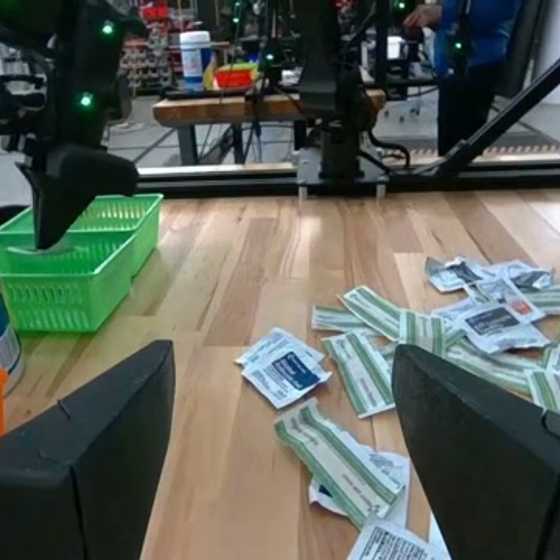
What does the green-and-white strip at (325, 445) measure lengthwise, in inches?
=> About 3.4 in.
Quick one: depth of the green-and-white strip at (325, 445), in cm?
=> I'd estimate 30.3 cm.
